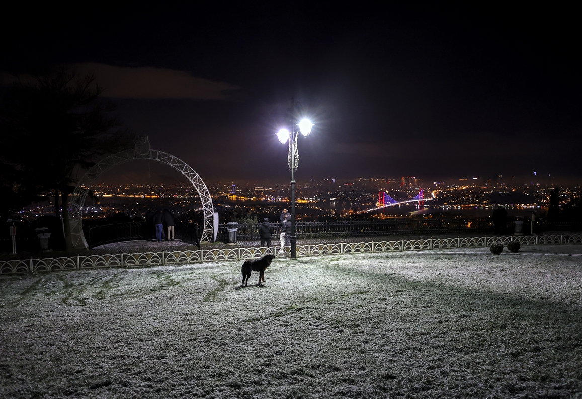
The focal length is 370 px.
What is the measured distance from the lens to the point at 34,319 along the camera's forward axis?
702 cm

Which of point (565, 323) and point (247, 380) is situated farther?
point (565, 323)

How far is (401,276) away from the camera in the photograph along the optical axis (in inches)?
420

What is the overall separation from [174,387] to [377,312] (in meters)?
4.13

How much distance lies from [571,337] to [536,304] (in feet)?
6.56

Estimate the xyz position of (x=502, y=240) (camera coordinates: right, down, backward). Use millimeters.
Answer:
(10651, 2069, -18656)

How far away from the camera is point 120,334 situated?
6.21 meters

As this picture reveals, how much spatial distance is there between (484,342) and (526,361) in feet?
2.25

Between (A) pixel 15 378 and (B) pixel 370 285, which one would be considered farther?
(B) pixel 370 285

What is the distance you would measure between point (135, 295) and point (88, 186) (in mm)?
10609

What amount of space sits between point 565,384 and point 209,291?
703 centimetres

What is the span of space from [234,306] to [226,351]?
233 centimetres

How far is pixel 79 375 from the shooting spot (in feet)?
15.7

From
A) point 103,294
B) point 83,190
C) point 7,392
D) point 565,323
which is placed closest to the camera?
point 7,392

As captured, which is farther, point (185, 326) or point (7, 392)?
point (185, 326)

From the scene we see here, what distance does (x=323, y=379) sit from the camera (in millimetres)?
4606

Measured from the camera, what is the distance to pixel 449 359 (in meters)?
5.10

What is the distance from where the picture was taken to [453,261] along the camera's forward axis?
1315cm

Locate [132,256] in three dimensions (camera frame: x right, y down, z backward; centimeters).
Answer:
(-570, 203, -1324)

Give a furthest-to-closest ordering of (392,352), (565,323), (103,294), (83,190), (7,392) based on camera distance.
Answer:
(83,190), (103,294), (565,323), (392,352), (7,392)

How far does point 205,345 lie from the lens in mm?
5666

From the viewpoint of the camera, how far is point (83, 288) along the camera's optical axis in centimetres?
960

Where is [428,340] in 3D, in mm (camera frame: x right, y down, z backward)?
(2132, 2202, -5761)
